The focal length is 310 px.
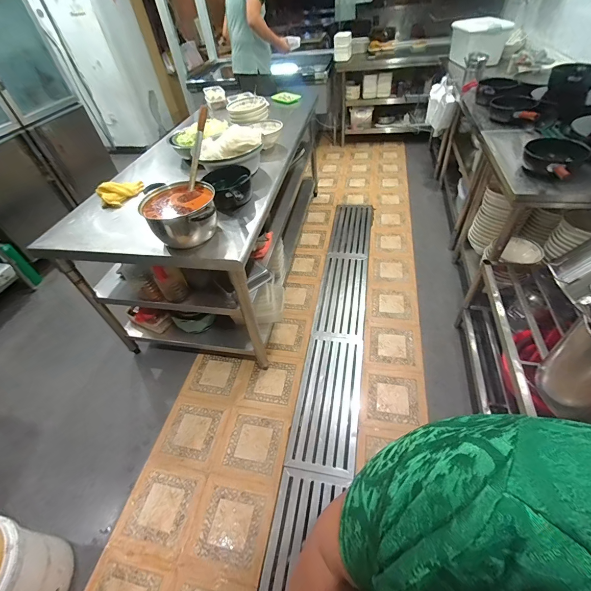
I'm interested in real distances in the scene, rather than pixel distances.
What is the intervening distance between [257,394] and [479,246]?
53.91 inches

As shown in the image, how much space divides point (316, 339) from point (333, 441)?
0.528 meters

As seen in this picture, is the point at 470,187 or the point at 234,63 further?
the point at 234,63

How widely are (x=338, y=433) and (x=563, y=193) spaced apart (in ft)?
4.072

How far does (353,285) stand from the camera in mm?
1908

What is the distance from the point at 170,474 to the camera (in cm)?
126.6

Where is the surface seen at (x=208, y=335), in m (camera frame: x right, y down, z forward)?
(-0.441, 0.201, 1.558)

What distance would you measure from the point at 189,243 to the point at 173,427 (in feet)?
2.878

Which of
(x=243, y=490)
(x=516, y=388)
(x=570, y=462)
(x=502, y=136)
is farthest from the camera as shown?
(x=502, y=136)

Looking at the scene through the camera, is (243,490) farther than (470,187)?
No

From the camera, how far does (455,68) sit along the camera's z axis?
83.15 inches

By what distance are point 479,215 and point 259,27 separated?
6.510 feet

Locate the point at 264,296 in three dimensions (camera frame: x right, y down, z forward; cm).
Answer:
(-14.8, 0.4, 146.6)

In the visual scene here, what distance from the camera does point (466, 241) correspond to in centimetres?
175.0

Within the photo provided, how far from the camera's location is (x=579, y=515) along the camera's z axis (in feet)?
0.446

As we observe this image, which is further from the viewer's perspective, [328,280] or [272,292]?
[328,280]

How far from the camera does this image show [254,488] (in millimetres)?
1204

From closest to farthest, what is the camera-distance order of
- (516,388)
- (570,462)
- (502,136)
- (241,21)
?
(570,462)
(516,388)
(502,136)
(241,21)

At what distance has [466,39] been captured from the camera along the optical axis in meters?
2.038

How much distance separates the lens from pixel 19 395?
4.861 ft

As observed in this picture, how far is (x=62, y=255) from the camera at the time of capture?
3.906ft

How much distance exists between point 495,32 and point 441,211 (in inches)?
41.75

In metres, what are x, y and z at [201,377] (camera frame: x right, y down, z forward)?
(-0.481, 0.421, 1.572)
